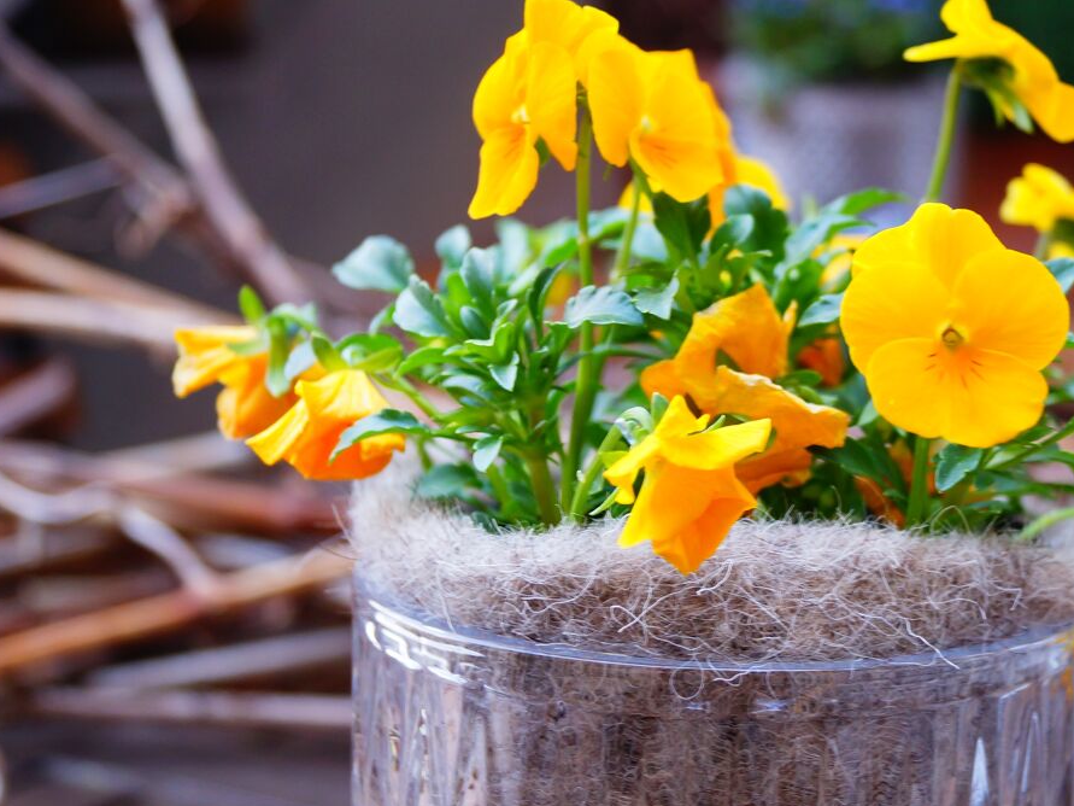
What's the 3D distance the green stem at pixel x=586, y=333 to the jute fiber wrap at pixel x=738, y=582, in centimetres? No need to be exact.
6cm
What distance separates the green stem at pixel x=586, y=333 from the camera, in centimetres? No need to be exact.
It's roughly 46cm from the lens.
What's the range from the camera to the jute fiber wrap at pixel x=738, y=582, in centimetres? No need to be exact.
43cm, roughly.
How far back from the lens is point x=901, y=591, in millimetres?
I'd say 432mm.
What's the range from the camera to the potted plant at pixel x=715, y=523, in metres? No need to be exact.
About 0.42m.
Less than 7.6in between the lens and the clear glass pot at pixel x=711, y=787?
No
